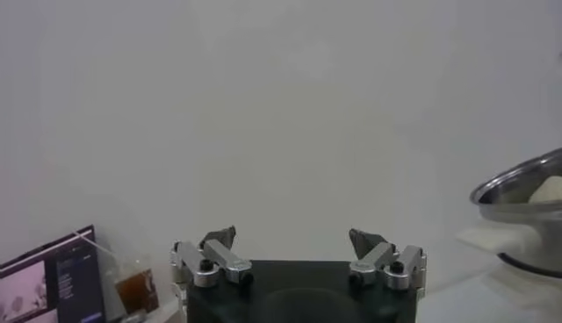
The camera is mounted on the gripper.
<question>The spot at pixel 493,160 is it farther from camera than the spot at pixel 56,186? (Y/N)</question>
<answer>N</answer>
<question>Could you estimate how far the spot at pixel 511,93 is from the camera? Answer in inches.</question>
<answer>24.8 inches</answer>
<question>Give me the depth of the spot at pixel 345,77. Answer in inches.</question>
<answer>26.4 inches</answer>
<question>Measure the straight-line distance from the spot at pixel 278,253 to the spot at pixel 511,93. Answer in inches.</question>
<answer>24.8 inches</answer>
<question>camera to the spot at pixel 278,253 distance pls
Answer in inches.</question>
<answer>26.9 inches</answer>
